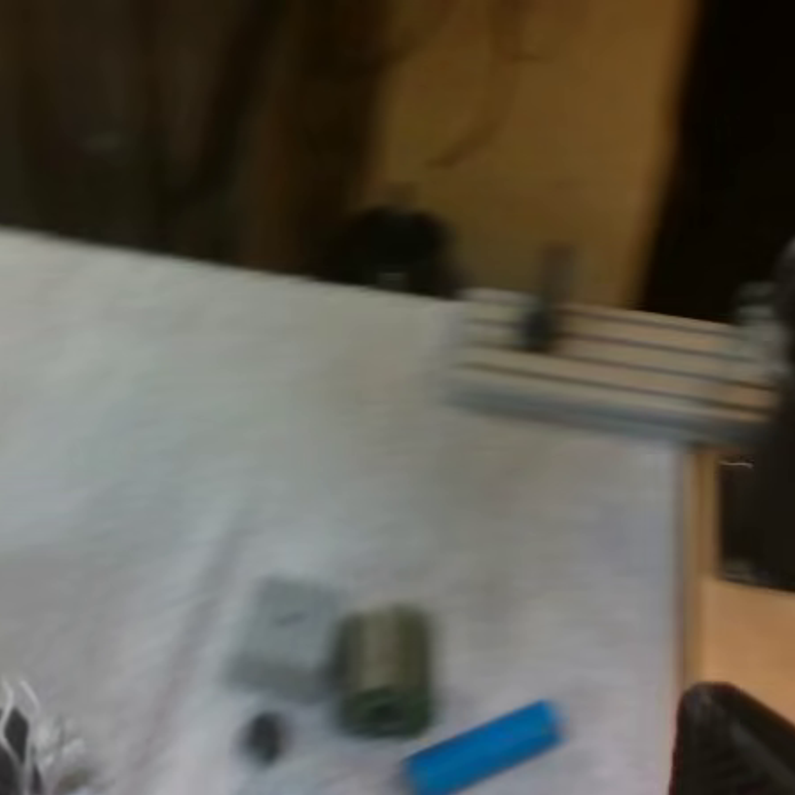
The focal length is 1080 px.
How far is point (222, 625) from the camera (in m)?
0.461
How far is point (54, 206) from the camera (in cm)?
114.7
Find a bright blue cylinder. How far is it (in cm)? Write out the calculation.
Location: (440, 771)
Opposite edges: (411, 784), (556, 717)
Span in the image = sqrt((556 - 411)**2 + (784 - 717)**2) = 160 px
Physical span ~ 6.2 cm
Depth = focal length * physical span / span in the image = 1080 * 6.2 / 160 = 41.9 cm
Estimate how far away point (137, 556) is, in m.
0.488
